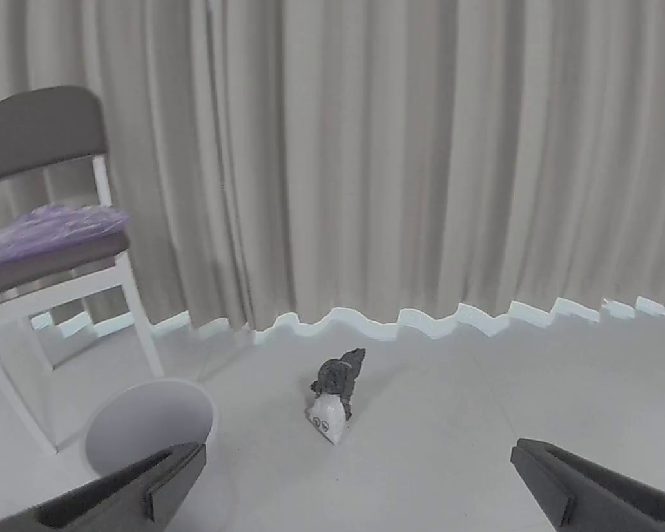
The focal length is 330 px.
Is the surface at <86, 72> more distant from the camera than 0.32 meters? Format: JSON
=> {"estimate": true}
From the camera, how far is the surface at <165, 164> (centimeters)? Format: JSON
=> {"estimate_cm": 84.8}
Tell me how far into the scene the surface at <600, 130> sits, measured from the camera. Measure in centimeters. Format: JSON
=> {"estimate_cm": 74.2}
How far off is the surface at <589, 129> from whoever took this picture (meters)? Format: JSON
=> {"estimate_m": 0.735}
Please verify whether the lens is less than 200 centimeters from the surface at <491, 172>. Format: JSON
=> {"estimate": true}
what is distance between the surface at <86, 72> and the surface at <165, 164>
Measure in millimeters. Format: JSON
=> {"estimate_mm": 387}
